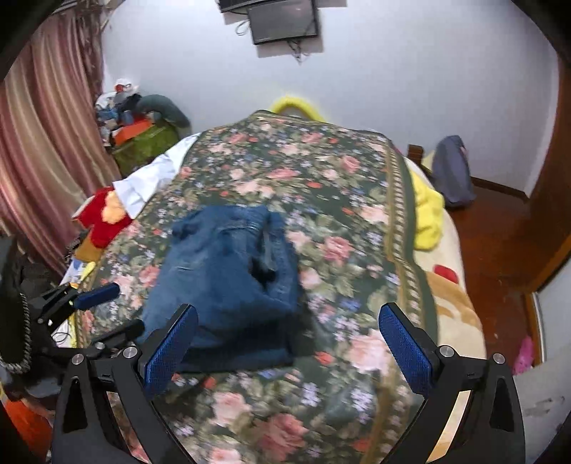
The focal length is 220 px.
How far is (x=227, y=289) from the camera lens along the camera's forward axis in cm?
21.5

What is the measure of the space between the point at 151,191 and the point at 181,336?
2.386 feet

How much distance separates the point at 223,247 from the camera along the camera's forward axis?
0.802 feet

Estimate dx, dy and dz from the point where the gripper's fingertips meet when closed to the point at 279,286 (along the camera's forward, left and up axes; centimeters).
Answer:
(11.5, 1.1, -1.5)

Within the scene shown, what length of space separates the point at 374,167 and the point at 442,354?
51.0 cm

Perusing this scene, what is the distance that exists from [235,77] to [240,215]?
1428 millimetres

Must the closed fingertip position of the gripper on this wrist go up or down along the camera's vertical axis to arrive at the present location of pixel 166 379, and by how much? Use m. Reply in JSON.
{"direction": "down", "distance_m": 0.021}

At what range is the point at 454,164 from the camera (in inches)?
40.70

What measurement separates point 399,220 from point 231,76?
148.1 cm

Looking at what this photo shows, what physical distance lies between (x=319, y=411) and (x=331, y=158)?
0.505 m

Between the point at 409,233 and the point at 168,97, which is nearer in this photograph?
the point at 409,233

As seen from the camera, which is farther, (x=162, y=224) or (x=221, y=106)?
(x=221, y=106)

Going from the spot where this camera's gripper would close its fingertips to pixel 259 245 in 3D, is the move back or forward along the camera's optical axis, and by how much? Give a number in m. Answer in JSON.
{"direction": "forward", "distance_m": 0.134}

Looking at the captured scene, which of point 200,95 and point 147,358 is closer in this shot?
point 147,358

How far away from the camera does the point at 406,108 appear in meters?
1.074

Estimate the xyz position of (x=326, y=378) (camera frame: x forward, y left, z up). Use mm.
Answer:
(225, -47, -165)

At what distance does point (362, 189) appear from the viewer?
45.3cm

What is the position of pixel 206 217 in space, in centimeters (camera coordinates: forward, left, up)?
(31.6, 12.3, 3.5)

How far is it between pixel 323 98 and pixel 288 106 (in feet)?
0.772

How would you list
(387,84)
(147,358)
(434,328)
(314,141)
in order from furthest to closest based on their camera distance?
1. (387,84)
2. (314,141)
3. (434,328)
4. (147,358)

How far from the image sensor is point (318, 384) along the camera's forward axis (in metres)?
0.217

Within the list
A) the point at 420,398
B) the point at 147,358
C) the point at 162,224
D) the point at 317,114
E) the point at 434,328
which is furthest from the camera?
the point at 317,114

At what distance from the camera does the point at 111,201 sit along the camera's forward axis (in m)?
0.578

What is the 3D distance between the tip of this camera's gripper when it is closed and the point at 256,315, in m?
0.095

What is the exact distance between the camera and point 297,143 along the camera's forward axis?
64.6 cm

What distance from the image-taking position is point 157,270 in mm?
441

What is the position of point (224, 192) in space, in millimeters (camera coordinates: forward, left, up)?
(463, 140, 107)
